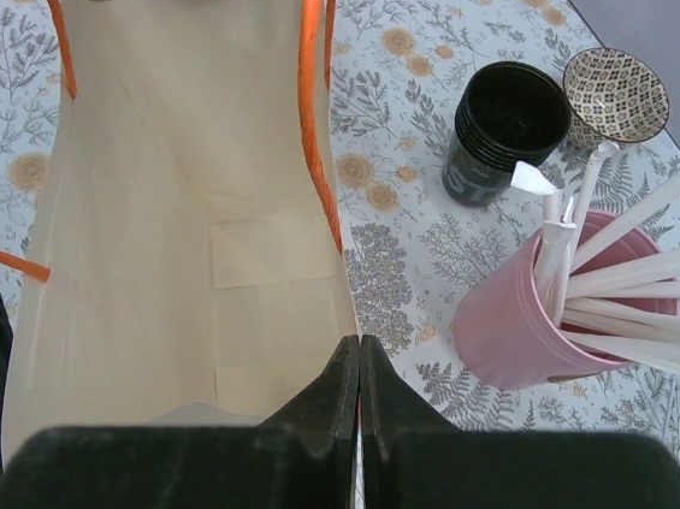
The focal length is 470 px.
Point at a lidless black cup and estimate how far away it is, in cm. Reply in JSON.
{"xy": [513, 112], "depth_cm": 43.0}
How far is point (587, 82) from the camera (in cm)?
51.9
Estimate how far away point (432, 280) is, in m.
0.455
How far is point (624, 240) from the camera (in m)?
0.327
